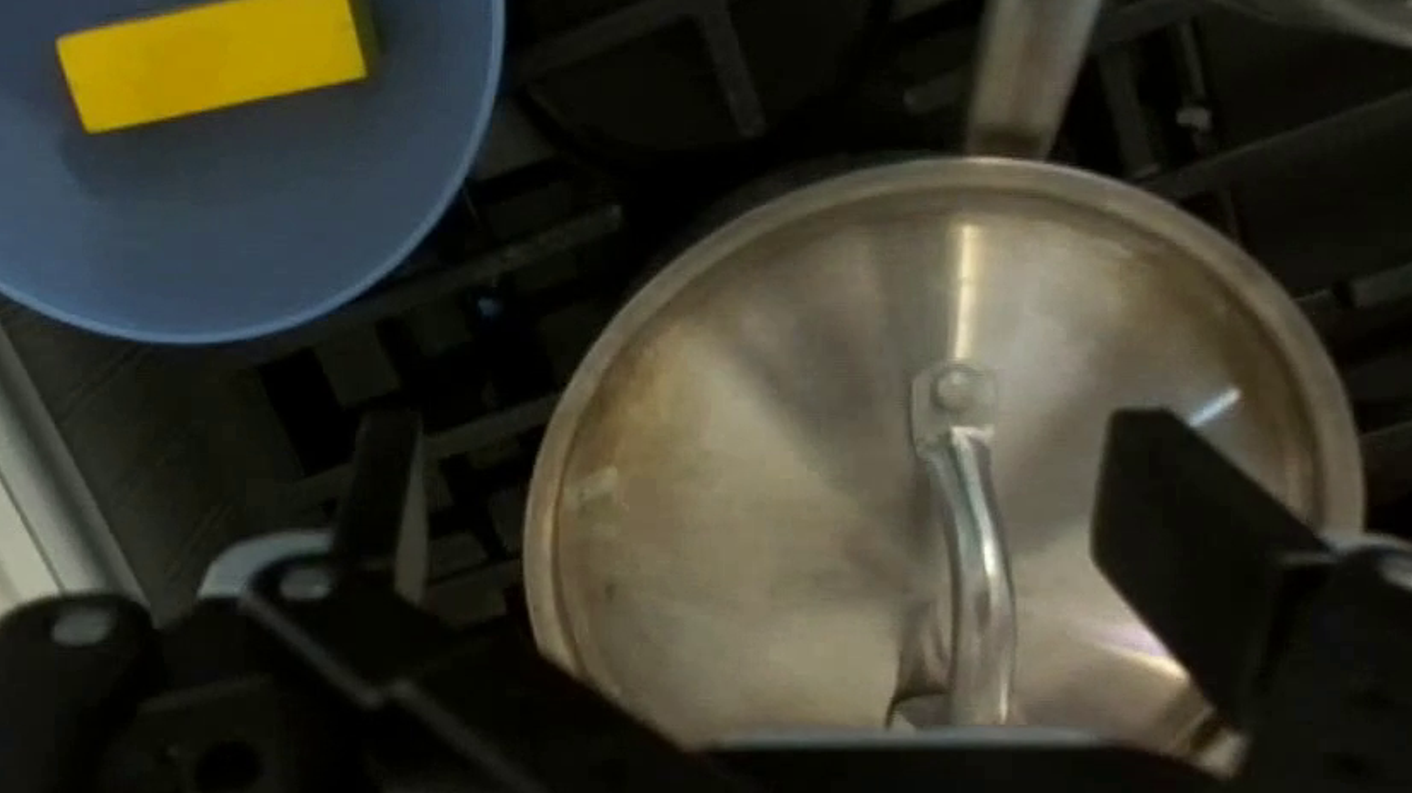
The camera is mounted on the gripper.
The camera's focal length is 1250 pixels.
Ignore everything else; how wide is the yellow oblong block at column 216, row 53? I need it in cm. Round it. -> 3 cm wide.
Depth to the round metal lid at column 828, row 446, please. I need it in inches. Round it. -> Approximately 12 in.
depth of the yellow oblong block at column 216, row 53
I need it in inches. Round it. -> Looks like 13 in.
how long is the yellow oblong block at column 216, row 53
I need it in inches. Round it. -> 3 in end to end.
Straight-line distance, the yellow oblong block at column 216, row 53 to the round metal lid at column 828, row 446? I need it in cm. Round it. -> That's roughly 19 cm.
